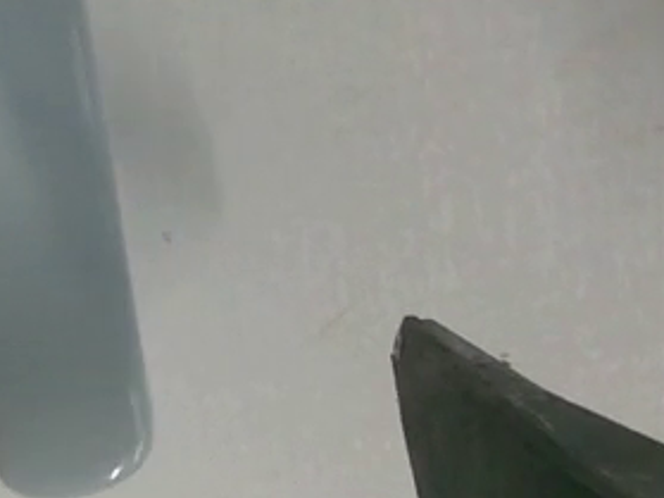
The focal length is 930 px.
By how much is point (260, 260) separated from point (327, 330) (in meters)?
0.025

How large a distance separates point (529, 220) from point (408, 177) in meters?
0.032

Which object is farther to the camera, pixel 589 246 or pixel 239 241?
pixel 589 246

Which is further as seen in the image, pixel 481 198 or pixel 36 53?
pixel 481 198

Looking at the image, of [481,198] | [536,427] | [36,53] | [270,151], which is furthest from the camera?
[481,198]

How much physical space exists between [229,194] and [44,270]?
4.9 cm

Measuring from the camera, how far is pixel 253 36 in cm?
16.7

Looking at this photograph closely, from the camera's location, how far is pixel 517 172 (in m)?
0.200

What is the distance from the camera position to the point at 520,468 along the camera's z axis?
103 mm

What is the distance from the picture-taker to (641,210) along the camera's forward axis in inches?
8.46

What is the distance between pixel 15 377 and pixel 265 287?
0.063 meters

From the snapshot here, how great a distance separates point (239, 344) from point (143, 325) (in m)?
0.022

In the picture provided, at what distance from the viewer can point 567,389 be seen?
23.8cm

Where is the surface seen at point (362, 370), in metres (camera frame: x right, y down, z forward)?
(0.007, 0.027, 0.215)

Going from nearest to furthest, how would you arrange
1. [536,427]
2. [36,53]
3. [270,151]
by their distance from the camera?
[536,427], [36,53], [270,151]

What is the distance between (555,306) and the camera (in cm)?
22.2

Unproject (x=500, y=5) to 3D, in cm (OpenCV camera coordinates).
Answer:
(3.2, -4.6, 17.9)

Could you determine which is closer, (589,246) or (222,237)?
(222,237)

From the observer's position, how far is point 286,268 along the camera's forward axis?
0.640 feet

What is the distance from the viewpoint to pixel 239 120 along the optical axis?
174mm

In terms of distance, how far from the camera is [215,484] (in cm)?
22.1

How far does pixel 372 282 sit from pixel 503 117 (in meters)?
0.043

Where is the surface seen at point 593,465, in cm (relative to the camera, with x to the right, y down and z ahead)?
(2.4, 2.0, 9.1)
